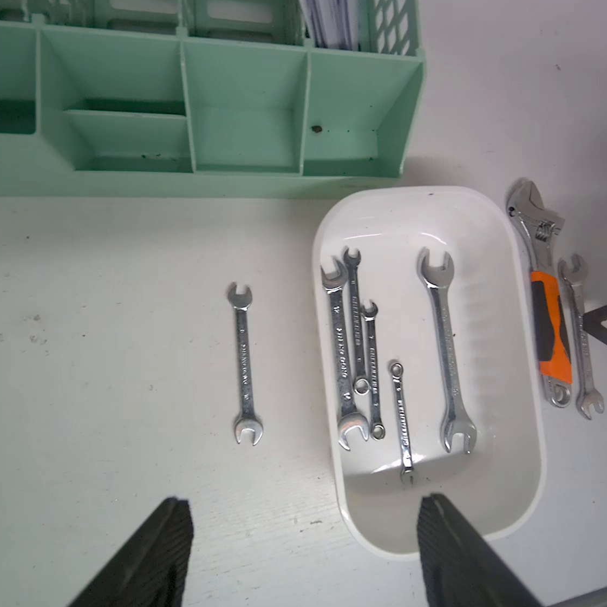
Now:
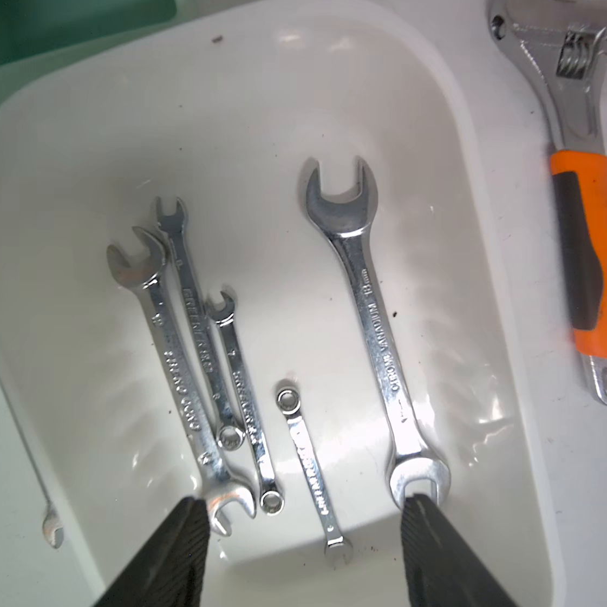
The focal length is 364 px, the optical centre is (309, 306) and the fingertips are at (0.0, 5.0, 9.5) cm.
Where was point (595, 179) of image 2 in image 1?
[551, 287]
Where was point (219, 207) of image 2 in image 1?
[376, 259]
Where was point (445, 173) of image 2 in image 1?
[501, 265]
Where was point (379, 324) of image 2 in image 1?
[448, 338]
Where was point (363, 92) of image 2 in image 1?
[465, 225]
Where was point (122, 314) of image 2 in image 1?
[319, 303]
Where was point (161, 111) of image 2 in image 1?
[382, 211]
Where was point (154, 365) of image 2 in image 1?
[329, 335]
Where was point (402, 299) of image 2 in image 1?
[459, 326]
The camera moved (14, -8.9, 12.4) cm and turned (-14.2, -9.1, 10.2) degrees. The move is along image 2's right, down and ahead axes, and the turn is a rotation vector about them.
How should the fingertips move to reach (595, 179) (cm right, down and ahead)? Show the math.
In image 1: (551, 287)
Lens distortion: small
With the camera's turn undone = (551, 287) rotated by (14.2, 9.1, -10.2) degrees = (648, 126)
Parallax in x = 648 - 595 = 53 px
Pixels from centre = 648 - 309 = 339 px
Depth = (focal length × move right - pixels from centre × move ahead) / parallax = (364 × 14 - 339 × 12.4) / 53 = (5096 - 4203.6) / 53 = 892.4 / 53 = 16.8 cm
Right of the camera ≈ 13.2 cm
Down from the camera ≈ -5.5 cm
From the fingertips = (right, down, depth) - fingertips = (13.2, -5.5, 16.8) - (0.0, 5.0, 9.5) = (13.2, -10.5, 7.3) cm
Would the fingertips close on that exact spot? no
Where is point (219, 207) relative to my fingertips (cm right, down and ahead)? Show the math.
In image 1: (376, 259)
Lens distortion: small
With the camera's turn undone = (376, 259) rotated by (14.2, 9.1, -10.2) degrees = (426, 140)
Parallax in x = 426 - 219 = 207 px
Pixels from centre = 426 - 309 = 117 px
Depth = (focal length × move right - pixels from centre × move ahead) / parallax = (364 × 14 - 117 × 12.4) / 207 = (5096 - 1450.8) / 207 = 3645.2 / 207 = 17.6 cm
Right of the camera ≈ -4.4 cm
Down from the camera ≈ -4.5 cm
From the fingertips = (right, down, depth) - fingertips = (-4.4, -4.5, 17.6) - (0.0, 5.0, 9.5) = (-4.4, -9.5, 8.1) cm
Would the fingertips close on that exact spot? no
